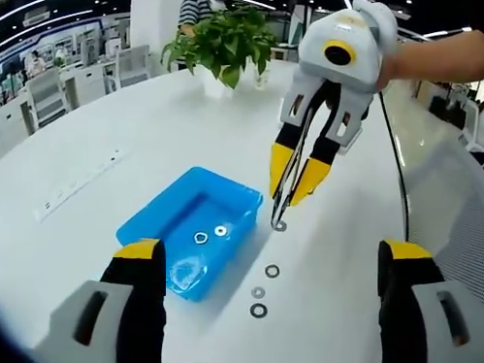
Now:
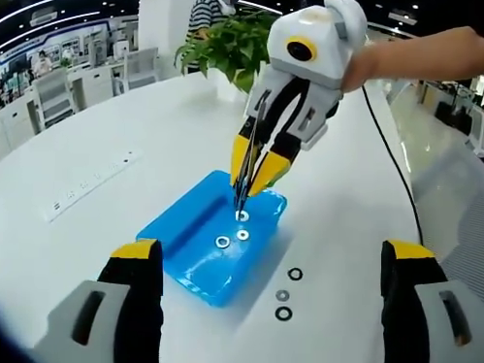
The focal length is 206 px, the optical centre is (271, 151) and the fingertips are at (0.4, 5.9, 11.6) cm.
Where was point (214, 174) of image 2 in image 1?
[194, 170]
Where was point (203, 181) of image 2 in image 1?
[182, 178]
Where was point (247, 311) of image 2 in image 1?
[222, 306]
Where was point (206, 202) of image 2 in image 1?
[185, 198]
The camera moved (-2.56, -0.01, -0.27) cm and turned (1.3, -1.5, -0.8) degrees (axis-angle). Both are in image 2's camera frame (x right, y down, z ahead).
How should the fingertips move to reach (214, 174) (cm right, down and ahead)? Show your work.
Same point in image 1: (194, 170)
Lens distortion: too large to triangulate
Estimated depth ≈ 30.2 cm
Right of the camera ≈ -8.5 cm
Down from the camera ≈ 3.5 cm
From the fingertips = (right, down, depth) - fingertips = (-8.5, 3.5, 30.2) - (0.4, 5.9, 11.6) = (-8.9, -2.4, 18.6) cm
Would the fingertips close on that exact spot? no
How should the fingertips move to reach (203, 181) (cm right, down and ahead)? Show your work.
Same point in image 1: (182, 178)
Lens distortion: too large to triangulate
Estimated depth ≈ 28.0 cm
Right of the camera ≈ -9.7 cm
Down from the camera ≈ 4.4 cm
From the fingertips = (right, down, depth) - fingertips = (-9.7, 4.4, 28.0) - (0.4, 5.9, 11.6) = (-10.1, -1.5, 16.4) cm
Would the fingertips close on that exact spot? no
